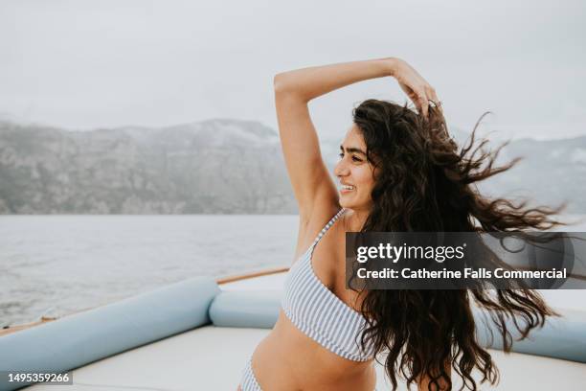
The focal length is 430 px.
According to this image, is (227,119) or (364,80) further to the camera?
(227,119)

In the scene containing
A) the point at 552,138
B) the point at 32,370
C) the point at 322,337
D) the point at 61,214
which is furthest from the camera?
the point at 61,214

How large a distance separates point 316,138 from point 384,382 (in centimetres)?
147

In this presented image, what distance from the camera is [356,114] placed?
1271 millimetres

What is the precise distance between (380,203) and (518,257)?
51cm

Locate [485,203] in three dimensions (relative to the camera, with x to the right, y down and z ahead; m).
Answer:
(0.56, 0.02, 1.26)

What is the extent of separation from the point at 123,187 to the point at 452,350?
18364 millimetres

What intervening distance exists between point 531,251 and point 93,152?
21596 mm

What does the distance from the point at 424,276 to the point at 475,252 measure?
17 centimetres

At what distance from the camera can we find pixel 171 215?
1819 cm

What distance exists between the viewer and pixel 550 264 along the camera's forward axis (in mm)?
1490

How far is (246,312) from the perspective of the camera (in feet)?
9.89

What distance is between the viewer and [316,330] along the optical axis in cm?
120

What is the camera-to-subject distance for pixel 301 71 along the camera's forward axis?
1.36m

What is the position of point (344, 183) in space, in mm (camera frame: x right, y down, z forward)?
(149, -35, 1260)

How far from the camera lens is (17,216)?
1149 cm

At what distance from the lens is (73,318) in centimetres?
236

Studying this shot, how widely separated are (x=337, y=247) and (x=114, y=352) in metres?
1.79

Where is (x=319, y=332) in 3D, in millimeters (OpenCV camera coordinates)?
(72, 376, 1193)

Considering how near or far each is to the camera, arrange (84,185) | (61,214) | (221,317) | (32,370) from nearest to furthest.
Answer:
(32,370) < (221,317) < (61,214) < (84,185)

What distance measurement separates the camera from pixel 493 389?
83.0 inches

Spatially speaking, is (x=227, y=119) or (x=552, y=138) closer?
(x=552, y=138)

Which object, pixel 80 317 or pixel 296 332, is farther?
pixel 80 317
